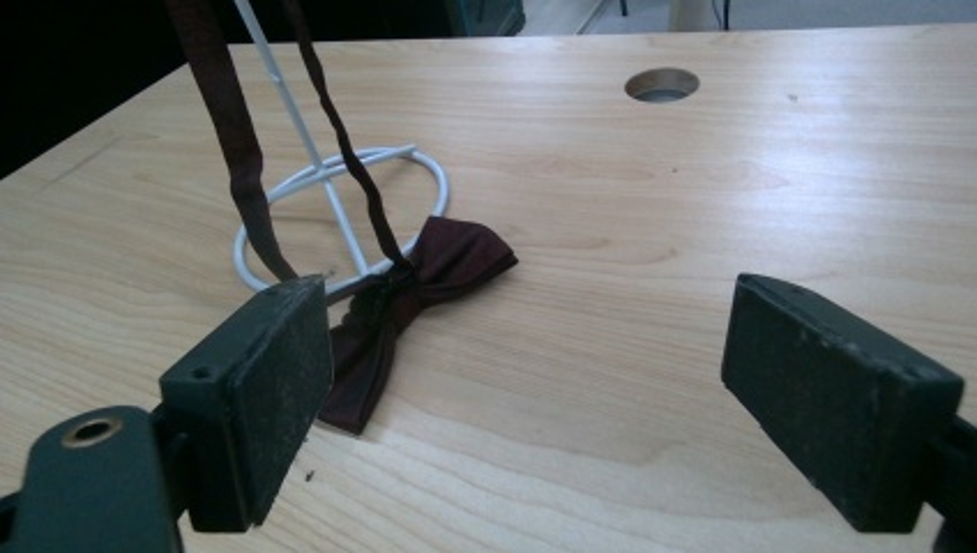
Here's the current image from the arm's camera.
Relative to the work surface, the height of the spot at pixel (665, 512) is 0.000 m.
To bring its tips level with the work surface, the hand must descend 0.094 m.
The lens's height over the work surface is 0.180 m.
